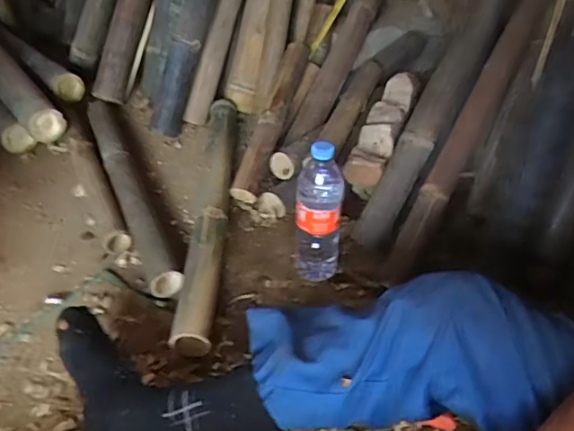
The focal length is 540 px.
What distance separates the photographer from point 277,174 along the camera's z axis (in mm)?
995

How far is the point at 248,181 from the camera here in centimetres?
102.5

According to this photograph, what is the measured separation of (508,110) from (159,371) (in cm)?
69.4

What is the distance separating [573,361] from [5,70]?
1190 millimetres

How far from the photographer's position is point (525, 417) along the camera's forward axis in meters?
0.457

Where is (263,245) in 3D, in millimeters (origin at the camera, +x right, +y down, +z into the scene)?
(-40, 52, 939)

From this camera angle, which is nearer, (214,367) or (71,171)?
(214,367)

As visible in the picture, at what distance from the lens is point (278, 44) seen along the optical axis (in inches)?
46.21

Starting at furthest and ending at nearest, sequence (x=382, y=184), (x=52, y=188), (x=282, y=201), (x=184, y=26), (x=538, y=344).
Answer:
(x=184, y=26) > (x=52, y=188) > (x=282, y=201) > (x=382, y=184) > (x=538, y=344)

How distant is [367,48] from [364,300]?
68.1 cm

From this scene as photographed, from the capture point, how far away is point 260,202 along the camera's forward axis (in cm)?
100.4

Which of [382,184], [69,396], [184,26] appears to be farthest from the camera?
[184,26]

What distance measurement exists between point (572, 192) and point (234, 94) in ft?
2.493

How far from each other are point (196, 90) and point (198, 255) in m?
0.477

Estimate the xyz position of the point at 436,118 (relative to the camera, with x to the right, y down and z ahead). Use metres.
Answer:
(0.240, -0.156, 0.846)

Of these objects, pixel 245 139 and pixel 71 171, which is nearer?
pixel 71 171

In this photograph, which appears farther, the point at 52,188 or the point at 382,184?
the point at 52,188

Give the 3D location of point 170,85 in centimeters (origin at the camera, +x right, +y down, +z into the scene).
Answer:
(-24.9, -27.7, 115.4)

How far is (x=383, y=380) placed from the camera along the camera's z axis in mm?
530

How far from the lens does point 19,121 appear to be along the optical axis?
1130 mm

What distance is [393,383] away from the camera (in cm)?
52.7

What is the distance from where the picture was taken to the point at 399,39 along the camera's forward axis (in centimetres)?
129.5

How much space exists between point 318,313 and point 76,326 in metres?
0.324
